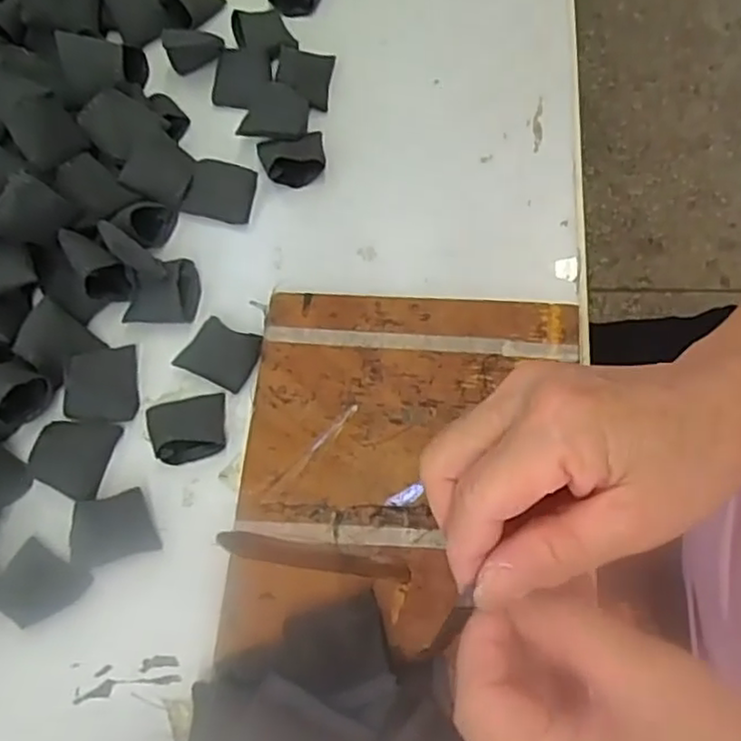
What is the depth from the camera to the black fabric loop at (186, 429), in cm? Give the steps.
Edges: (147, 428), (225, 428)
True size across the view ≈ 4.2 cm
Size in pixels = 225 - 147 = 78 px
Focal length ≈ 680 px
Distance = focal length × true size / size in pixels = 680 × 4.2 / 78 = 36.6 cm
